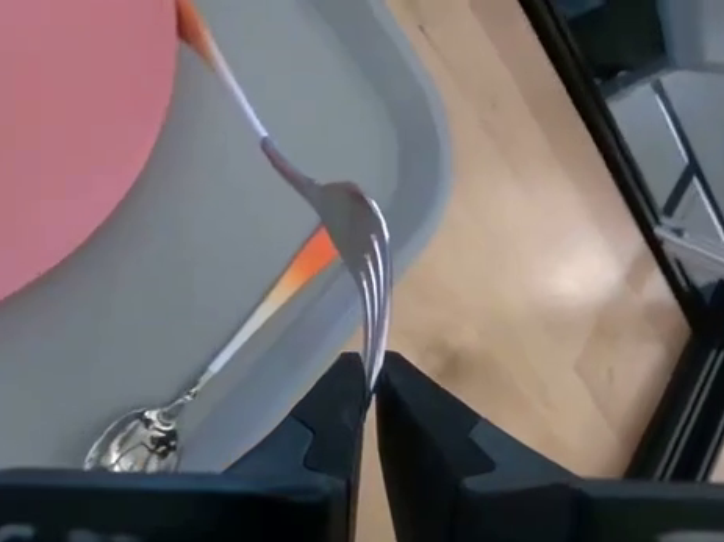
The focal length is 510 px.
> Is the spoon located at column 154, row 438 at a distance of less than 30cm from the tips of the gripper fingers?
Yes
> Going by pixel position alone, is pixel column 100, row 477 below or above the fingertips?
Below
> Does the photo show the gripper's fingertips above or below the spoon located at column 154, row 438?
Above
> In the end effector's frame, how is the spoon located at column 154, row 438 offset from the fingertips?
8.1cm to the left, then 7.8cm down, then 8.2cm forward
